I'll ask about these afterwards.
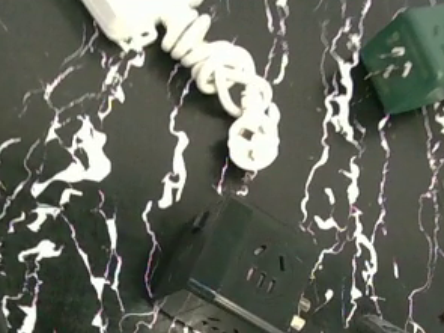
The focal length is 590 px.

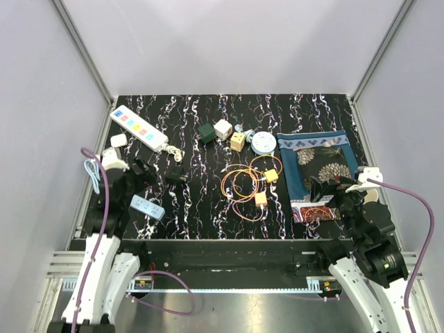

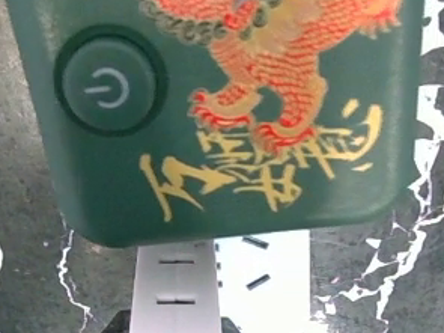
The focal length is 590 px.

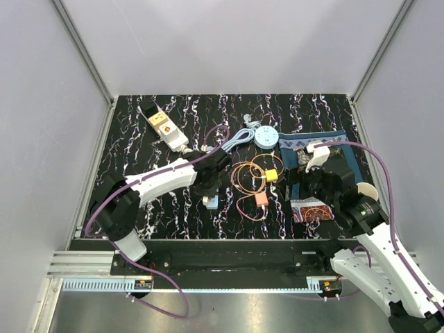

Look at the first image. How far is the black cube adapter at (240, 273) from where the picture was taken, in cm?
28.6 centimetres
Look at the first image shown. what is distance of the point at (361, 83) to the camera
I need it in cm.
45.3 centimetres
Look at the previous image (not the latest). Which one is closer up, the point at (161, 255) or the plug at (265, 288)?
The point at (161, 255)
